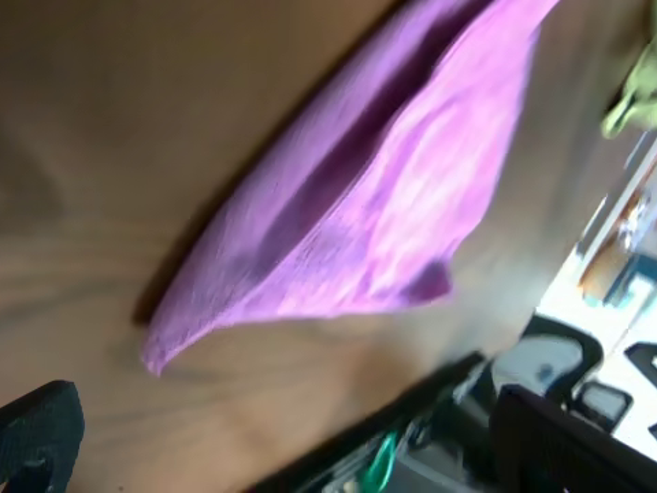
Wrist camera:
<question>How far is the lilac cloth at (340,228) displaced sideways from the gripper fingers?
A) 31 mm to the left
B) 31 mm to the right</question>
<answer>B</answer>
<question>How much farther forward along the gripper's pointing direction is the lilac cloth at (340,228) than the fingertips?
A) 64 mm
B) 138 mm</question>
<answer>B</answer>
